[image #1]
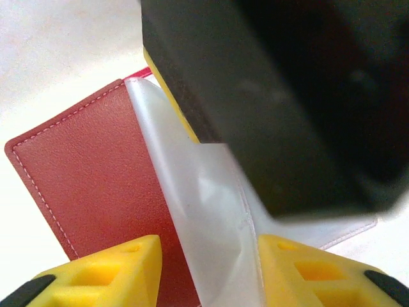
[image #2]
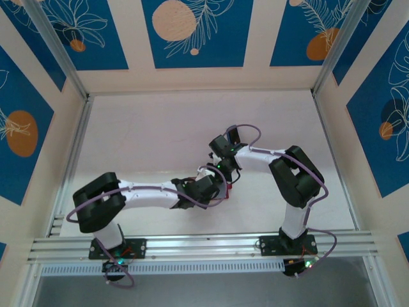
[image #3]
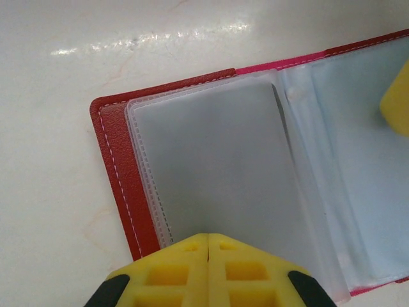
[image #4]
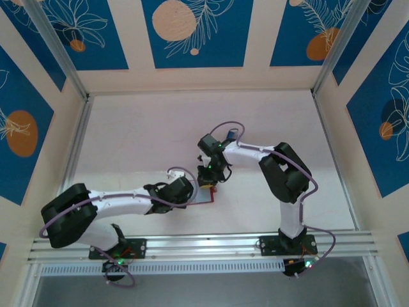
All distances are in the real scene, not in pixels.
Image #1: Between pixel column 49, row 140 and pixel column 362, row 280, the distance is 0.130 m.
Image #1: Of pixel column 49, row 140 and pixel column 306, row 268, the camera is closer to pixel column 306, row 268.
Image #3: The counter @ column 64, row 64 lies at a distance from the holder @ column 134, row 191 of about 0.060 m.
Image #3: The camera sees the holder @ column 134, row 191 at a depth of 0.098 m.
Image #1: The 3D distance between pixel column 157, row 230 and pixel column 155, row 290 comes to 0.031 m.
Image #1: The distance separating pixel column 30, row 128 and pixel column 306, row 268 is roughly 0.129 m.
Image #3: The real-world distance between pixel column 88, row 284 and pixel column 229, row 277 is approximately 0.061 m.
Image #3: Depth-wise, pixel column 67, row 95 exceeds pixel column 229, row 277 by 0.031 m.
